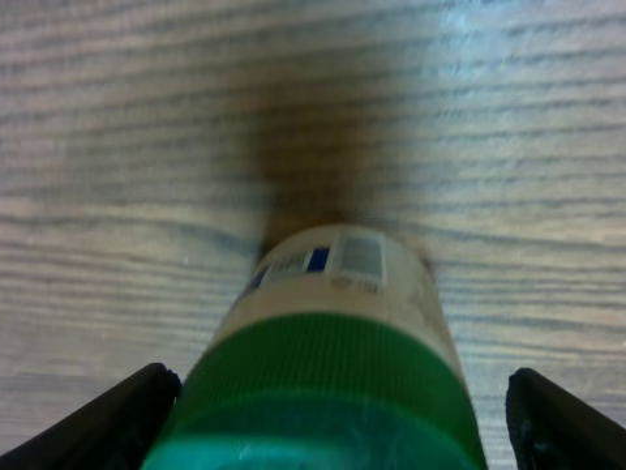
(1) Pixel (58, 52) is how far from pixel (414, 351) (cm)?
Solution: 13.6 centimetres.
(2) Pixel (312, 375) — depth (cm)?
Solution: 6.8 centimetres.
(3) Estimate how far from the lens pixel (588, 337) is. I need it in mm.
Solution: 145 millimetres.
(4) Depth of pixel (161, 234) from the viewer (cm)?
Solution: 15.1 centimetres.
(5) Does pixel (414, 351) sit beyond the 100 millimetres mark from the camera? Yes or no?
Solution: No.
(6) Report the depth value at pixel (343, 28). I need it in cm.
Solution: 12.3 centimetres.
